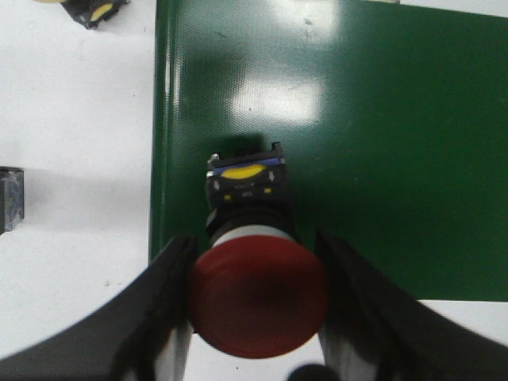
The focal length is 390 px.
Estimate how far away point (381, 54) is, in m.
0.183
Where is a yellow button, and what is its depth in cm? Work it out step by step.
Pixel: (235, 174)
Opposite edges: (221, 176), (265, 168)
Size in the image = √((265 - 221)² + (176 - 168)²) = 45 px
True size ≈ 1.5 cm
Distance = focal length × true size / size in the image = 390 × 1.5 / 45 = 13.0 cm
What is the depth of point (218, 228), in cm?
12.7
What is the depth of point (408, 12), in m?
0.181
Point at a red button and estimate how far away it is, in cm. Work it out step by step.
Pixel: (258, 301)
Opposite edges: (188, 296), (328, 296)
Size in the image = 328 - 188 = 140 px
True size ≈ 3.7 cm
Distance = focal length × true size / size in the image = 390 × 3.7 / 140 = 10.3 cm
